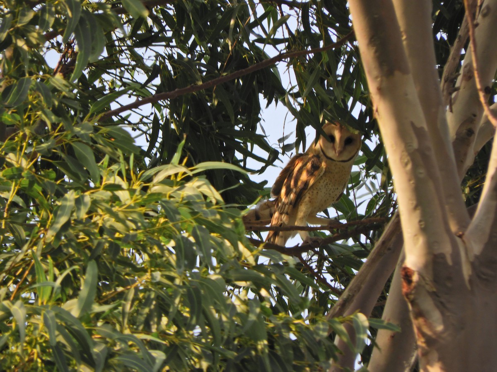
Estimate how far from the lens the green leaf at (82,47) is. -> 1.99 metres
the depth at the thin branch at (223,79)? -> 2.53 metres
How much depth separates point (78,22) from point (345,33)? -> 0.86 metres
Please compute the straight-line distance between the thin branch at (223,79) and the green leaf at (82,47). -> 0.62 metres
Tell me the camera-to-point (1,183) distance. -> 2.06 metres
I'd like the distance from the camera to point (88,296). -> 1.83 metres
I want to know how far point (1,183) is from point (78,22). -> 0.40 metres
